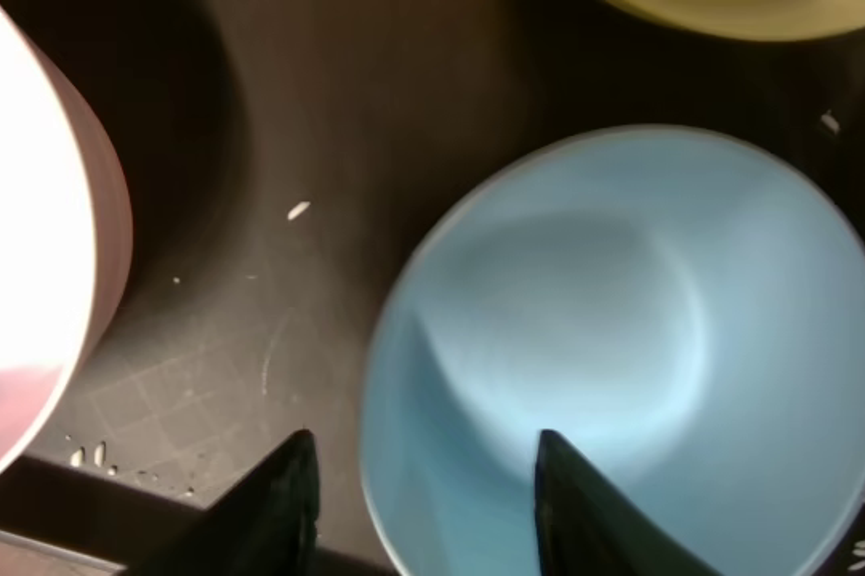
Along where the gripper points, the separation between its tips and the light-blue bowl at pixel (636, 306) is 6.4 centimetres.
Along its own axes, the gripper should go toward the light-blue bowl by 6.3 centimetres right and 0.3 centimetres up.
